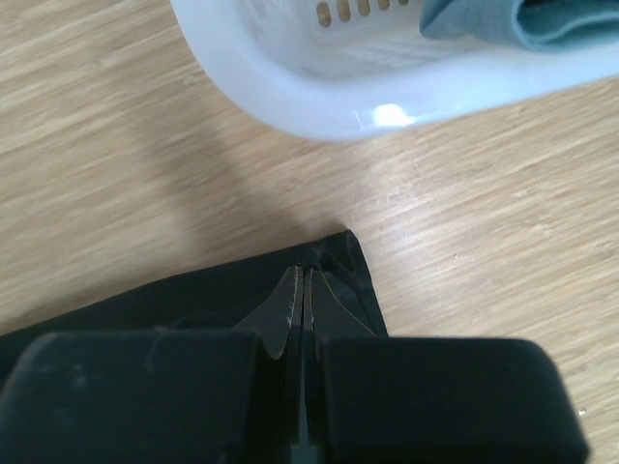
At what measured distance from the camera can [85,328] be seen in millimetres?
205

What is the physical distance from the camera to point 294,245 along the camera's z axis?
0.208 meters

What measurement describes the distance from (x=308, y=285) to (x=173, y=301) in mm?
109

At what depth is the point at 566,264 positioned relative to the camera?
0.225 m

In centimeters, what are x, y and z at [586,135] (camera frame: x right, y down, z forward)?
(15.2, -5.3, 20.6)

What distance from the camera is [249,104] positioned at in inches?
3.59

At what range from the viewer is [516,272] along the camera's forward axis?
0.734 feet

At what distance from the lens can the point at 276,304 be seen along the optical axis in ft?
0.334

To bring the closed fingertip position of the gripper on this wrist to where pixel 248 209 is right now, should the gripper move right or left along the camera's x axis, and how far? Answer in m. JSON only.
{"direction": "left", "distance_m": 0.031}

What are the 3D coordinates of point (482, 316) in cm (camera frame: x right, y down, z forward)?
(10.4, 5.2, 22.9)

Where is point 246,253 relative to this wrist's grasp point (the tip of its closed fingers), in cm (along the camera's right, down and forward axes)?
(-3.3, -0.6, 5.8)

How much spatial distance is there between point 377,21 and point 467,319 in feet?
0.568

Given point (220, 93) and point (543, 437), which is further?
point (220, 93)

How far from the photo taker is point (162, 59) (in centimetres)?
18.1

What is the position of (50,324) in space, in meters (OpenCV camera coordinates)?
(-0.143, 0.051, 0.206)

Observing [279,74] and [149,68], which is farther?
[149,68]

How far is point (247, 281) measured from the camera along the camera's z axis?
0.661ft

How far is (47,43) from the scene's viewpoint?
0.574ft

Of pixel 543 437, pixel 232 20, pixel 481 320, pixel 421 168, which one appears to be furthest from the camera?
pixel 481 320

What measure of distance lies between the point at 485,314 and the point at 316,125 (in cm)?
18.9

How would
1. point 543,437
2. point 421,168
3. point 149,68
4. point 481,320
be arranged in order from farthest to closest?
point 481,320, point 421,168, point 149,68, point 543,437

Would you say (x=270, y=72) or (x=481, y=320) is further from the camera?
(x=481, y=320)

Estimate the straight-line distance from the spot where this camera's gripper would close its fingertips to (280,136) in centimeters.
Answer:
8.1

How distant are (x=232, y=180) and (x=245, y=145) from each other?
19mm

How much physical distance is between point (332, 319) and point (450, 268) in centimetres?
14.8

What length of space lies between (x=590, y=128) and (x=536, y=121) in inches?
1.27

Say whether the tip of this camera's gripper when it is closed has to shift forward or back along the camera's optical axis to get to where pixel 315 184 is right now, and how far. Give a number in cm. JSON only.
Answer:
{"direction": "forward", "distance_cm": 5.2}
